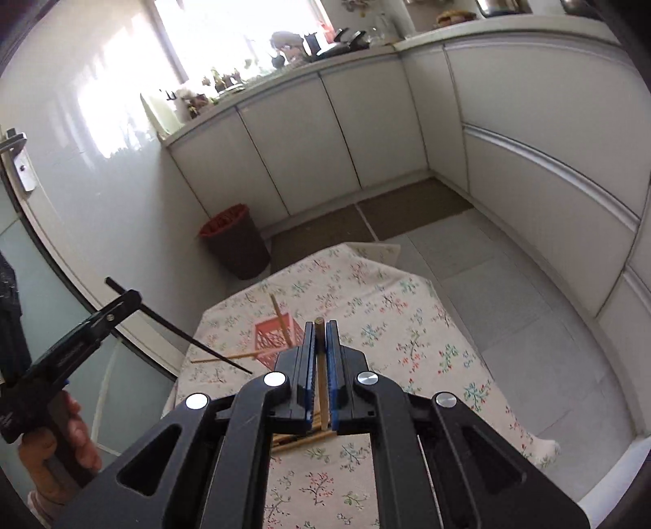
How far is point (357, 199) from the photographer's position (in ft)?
4.34

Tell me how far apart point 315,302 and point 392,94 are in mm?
1051

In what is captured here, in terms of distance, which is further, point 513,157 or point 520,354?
point 513,157

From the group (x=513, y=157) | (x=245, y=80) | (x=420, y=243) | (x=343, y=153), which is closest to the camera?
(x=513, y=157)

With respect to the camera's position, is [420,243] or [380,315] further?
[420,243]

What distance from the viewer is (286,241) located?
51.53 inches

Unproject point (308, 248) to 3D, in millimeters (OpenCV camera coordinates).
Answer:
(-59, -96, 1190)

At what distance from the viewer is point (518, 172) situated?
0.55 meters

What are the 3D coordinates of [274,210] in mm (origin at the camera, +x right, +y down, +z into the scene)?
(-249, -309, 1289)

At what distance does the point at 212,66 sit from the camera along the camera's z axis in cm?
116.8

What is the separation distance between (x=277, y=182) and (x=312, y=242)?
35.4cm

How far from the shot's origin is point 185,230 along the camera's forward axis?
3.282 feet

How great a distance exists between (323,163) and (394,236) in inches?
19.56

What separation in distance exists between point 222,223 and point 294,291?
79.1cm

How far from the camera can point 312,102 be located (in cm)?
95.6

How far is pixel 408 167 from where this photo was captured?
1.22 m

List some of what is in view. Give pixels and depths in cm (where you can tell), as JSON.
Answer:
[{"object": "light wooden chopstick", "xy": [322, 386]}, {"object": "table", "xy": [407, 325], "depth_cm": 42.7}, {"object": "pink perforated basket", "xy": [270, 333], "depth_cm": 43.5}]

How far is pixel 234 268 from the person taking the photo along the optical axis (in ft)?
3.79
